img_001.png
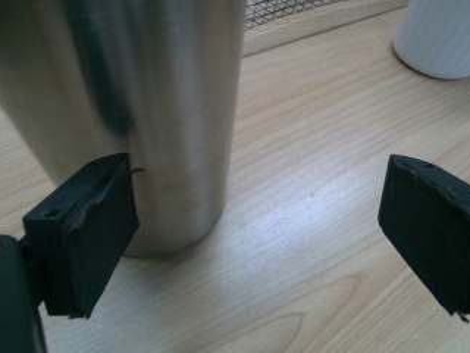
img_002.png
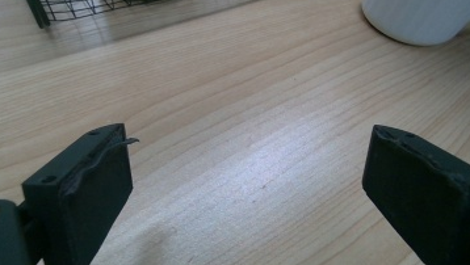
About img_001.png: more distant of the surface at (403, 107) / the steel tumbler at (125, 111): surface at (403, 107)
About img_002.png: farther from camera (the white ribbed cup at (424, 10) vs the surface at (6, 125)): white ribbed cup at (424, 10)
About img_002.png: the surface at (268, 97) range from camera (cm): 18.4
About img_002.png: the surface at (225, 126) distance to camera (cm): 16.7
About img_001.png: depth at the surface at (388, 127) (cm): 24.4
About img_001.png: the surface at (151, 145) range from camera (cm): 10.1
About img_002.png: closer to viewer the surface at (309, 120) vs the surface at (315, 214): surface at (315, 214)
